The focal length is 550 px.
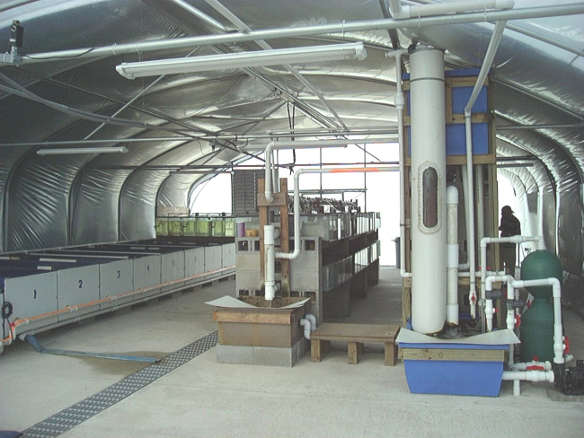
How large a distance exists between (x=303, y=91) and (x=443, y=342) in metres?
6.23

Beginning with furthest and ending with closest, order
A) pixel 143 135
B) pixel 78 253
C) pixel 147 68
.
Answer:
1. pixel 143 135
2. pixel 78 253
3. pixel 147 68

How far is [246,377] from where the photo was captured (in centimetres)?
585

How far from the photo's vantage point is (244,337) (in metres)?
6.34

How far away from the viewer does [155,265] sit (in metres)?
10.2

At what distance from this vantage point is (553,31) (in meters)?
5.15

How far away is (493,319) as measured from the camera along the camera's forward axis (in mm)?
6129

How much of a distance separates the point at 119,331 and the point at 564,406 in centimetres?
590

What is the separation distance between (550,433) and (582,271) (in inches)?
202

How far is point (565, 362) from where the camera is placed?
219 inches

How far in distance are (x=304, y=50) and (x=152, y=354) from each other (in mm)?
4260

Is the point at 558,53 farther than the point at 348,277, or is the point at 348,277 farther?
the point at 348,277

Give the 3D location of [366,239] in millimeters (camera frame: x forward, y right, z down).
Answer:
(12422, 1667, 455)

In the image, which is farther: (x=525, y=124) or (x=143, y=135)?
(x=143, y=135)

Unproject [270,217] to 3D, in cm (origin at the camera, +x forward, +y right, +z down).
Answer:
(735, -28, -2)

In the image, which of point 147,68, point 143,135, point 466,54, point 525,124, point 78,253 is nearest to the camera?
point 147,68

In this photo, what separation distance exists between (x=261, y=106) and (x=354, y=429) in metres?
9.03

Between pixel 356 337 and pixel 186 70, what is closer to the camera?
pixel 186 70

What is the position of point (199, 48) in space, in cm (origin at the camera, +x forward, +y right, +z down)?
(753, -126, -233)

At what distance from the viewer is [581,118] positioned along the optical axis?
7.39 metres

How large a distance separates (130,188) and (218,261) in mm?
4205

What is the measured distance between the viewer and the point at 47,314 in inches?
289

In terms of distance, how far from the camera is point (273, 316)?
621 cm
